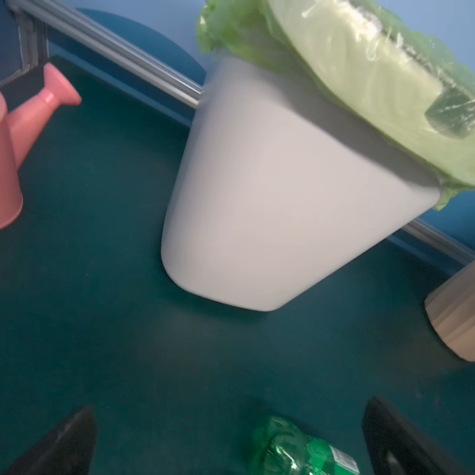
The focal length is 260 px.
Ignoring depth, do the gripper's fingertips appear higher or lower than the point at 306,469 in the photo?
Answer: higher
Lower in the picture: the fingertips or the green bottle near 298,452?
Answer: the green bottle near 298,452
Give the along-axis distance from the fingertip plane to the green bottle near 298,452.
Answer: around 9 cm
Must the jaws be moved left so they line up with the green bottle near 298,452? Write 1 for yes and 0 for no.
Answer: 0
